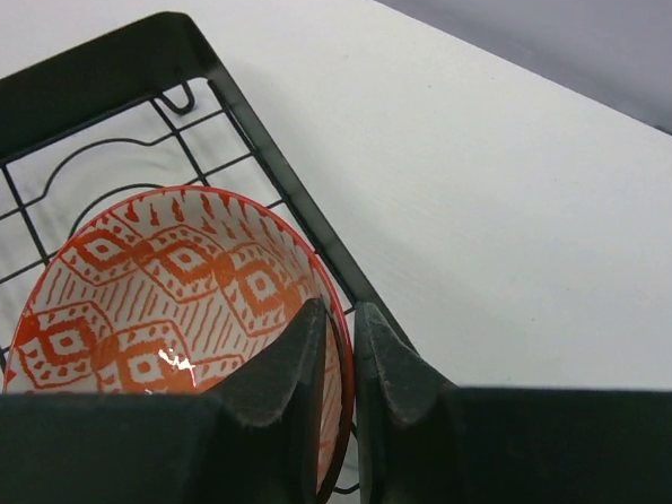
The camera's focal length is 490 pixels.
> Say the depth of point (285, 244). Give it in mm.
About 150 mm.
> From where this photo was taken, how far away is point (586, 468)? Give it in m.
0.030 m or so.
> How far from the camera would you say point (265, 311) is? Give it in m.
I'd estimate 0.178 m.
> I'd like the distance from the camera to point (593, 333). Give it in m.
About 0.262 m from the camera.
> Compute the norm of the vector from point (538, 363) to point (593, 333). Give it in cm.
It comes to 3.6 cm.
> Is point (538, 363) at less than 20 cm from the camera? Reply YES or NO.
NO.
